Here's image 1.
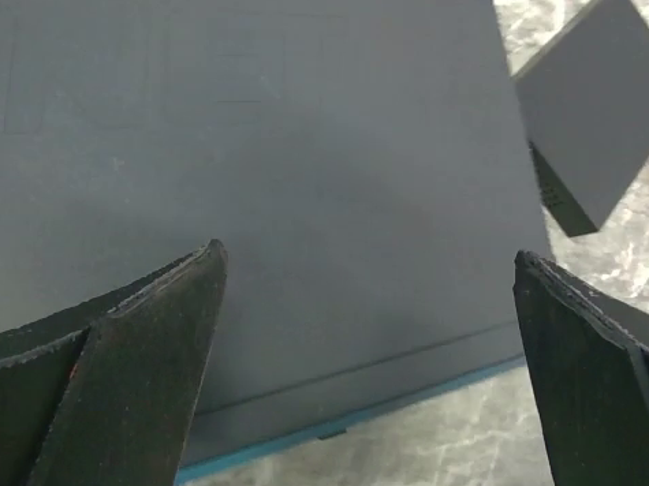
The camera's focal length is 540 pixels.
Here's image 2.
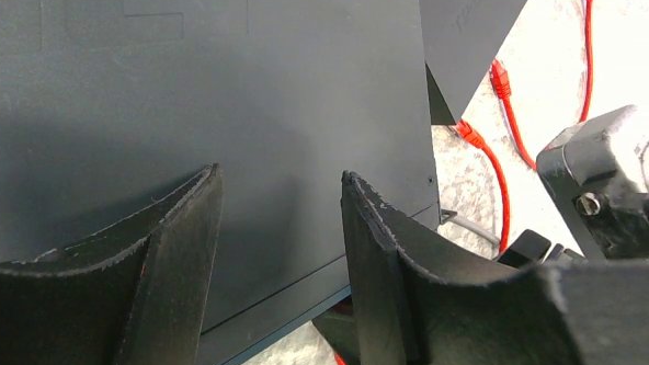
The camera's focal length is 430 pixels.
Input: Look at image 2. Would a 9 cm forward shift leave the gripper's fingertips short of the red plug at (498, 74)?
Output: yes
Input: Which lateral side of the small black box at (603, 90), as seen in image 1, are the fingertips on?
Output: left
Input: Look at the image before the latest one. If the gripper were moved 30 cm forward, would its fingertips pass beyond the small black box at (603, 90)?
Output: yes
